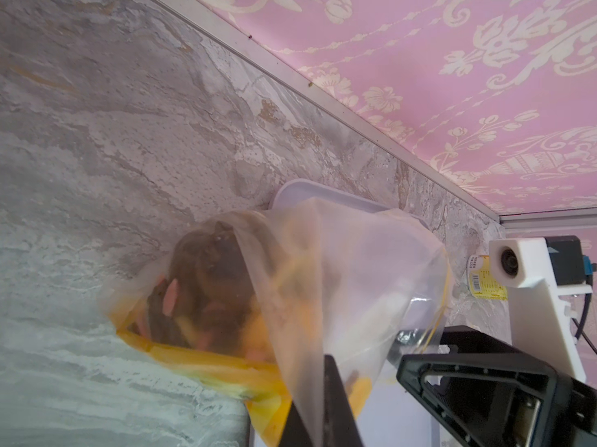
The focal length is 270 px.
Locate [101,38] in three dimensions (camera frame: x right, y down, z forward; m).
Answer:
(-0.118, -0.105, 0.171)

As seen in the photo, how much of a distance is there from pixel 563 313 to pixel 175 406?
252 mm

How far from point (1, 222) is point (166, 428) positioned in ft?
0.446

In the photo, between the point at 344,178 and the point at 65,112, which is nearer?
the point at 65,112

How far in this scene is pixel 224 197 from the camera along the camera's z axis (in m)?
0.210

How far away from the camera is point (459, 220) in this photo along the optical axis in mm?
475

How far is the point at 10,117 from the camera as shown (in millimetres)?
146

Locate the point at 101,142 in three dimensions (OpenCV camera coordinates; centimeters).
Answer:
(-11.4, -4.5, 16.7)

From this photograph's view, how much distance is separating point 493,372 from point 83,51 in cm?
29.6

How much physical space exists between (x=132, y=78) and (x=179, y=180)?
0.213ft

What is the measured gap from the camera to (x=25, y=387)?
14.3cm

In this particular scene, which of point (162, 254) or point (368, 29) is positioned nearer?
point (162, 254)

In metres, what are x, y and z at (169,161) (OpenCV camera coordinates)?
(-0.085, -0.040, 0.189)

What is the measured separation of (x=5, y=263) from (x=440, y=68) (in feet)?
1.123

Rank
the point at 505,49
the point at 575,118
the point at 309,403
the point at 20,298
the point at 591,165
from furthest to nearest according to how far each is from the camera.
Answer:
1. the point at 591,165
2. the point at 575,118
3. the point at 505,49
4. the point at 20,298
5. the point at 309,403

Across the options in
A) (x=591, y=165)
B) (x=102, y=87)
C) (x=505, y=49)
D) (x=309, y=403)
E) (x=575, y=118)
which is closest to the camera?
(x=309, y=403)

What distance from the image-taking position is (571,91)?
256 millimetres

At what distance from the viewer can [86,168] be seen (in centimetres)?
16.2

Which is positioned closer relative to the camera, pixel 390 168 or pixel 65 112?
pixel 65 112

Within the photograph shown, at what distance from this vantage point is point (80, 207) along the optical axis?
0.524 ft

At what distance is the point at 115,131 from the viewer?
172mm

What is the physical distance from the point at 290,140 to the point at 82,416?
21.9 cm

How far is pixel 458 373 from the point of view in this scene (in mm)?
158
